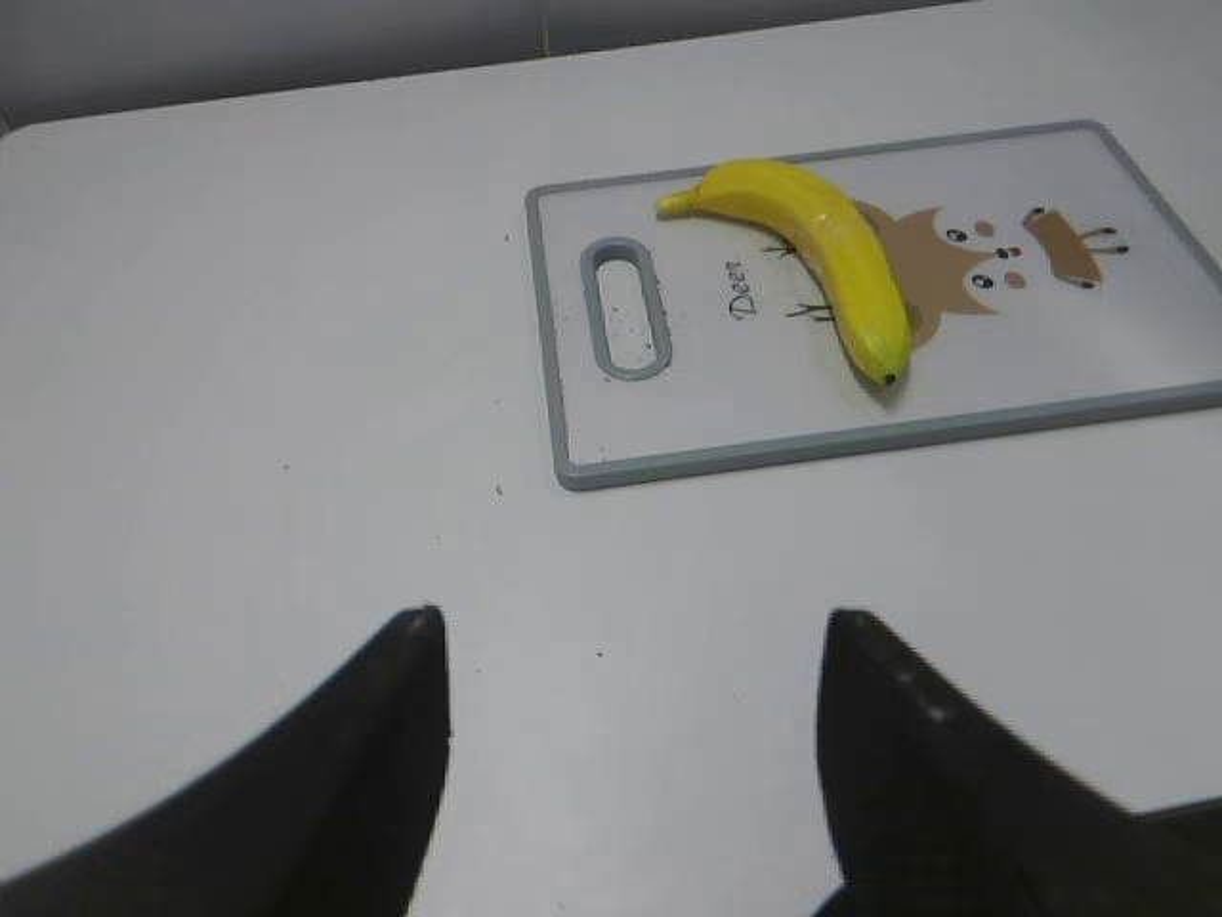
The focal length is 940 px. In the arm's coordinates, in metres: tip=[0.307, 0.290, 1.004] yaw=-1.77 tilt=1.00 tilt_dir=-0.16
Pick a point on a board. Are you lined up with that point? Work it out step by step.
Board: pixel (575, 304)
Going straight down, the gripper lands: below the image
Gap right in the image ≈ -0.040 m
Gap up in the image ≈ 0.316 m
Image right, in the arm's axes = (cos(yaw), sin(yaw)) = (cos(-1.77), sin(-1.77)) = (-0.198, -0.980)
Image up, in the arm's axes = (-sin(yaw), cos(yaw)) = (0.980, -0.198)
Move = gap right * image right + gap up * image up = -0.040 * (-0.198, -0.980) + 0.316 * (0.980, -0.198) = (0.318, -0.023) m
Target = tip + move = (0.307, 0.290) + (0.318, -0.023) = (0.625, 0.267) m
Length of the move = sqrt(0.318^2 + (-0.023)^2) = 0.319 m
Lined up (within 0.02 m)? 0.319 >= 0.02, so no
